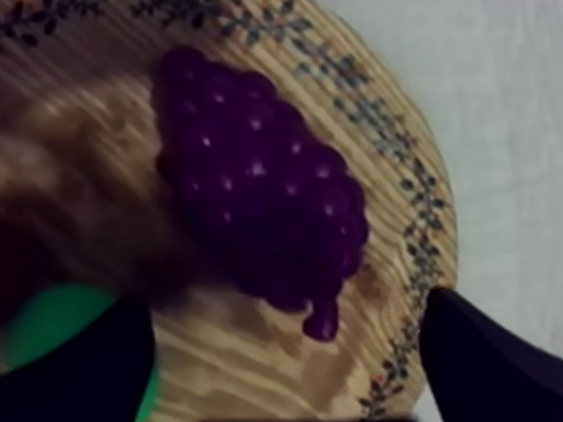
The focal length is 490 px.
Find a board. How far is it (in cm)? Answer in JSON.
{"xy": [17, 104], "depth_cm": 19.2}
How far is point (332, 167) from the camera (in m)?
0.192
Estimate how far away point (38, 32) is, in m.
0.186
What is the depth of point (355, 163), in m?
0.234
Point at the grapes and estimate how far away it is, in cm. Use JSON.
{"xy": [263, 193], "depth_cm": 18.3}
